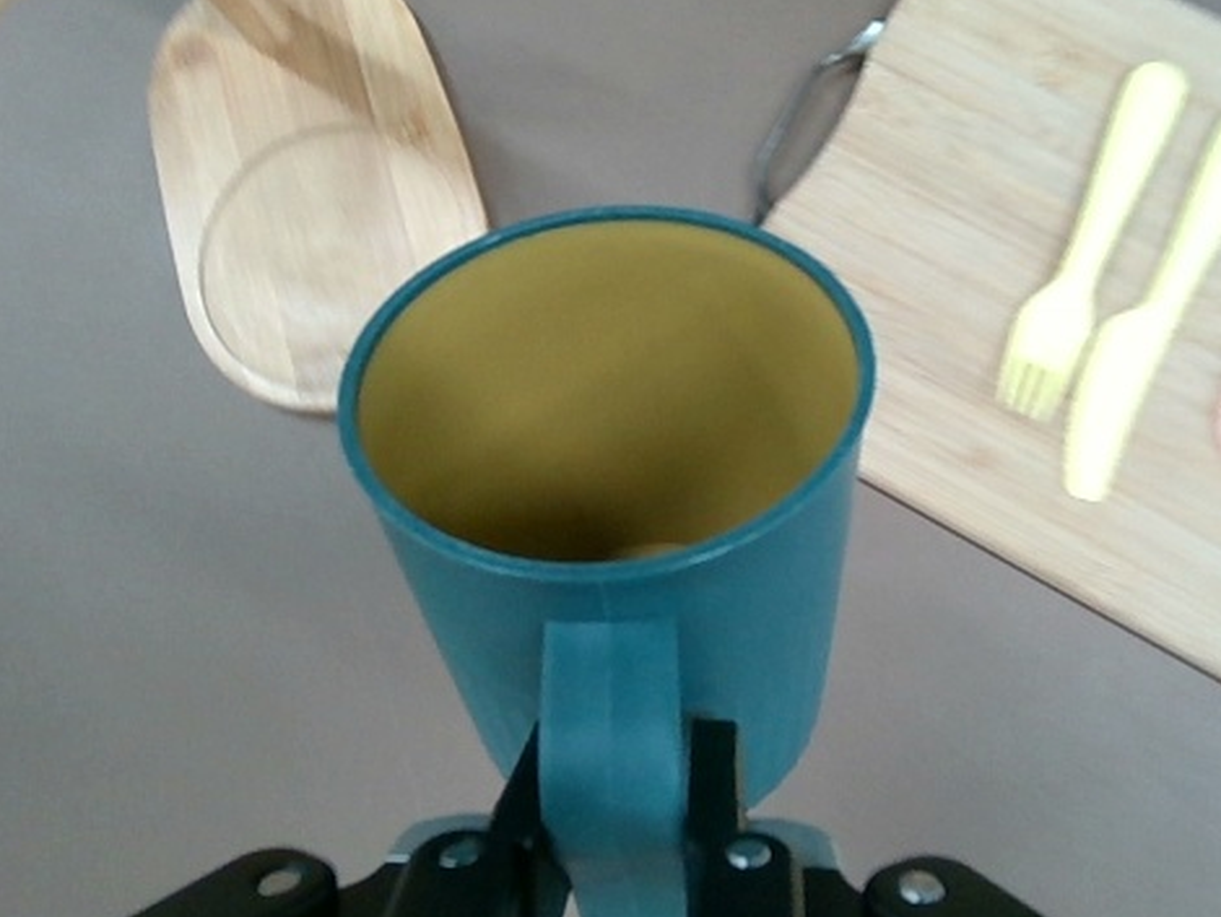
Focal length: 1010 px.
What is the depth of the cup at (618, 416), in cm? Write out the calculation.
Actual size ≈ 11.5 cm
Opposite edges: (527, 225), (786, 769)
Size in the image = √((786 − 527)² + (769 − 225)²) = 603 px
Distance = focal length × actual size / size in the image = 1010 × 11.5 / 603 = 19.3 cm
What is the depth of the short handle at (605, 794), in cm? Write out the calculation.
Actual size ≈ 1.8 cm
Opposite edges: (541, 794), (684, 794)
Size in the image = 684 − 541 = 143 px
Distance = focal length × actual size / size in the image = 1010 × 1.8 / 143 = 12.7 cm
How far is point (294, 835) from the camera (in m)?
0.403
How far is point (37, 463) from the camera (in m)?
0.439
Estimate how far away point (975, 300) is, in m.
0.402
